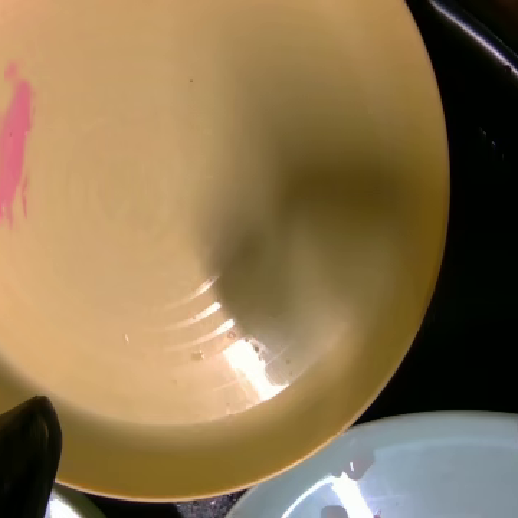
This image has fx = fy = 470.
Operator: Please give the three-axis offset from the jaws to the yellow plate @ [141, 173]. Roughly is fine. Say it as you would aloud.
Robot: Two inches left, one inch up, three inches forward
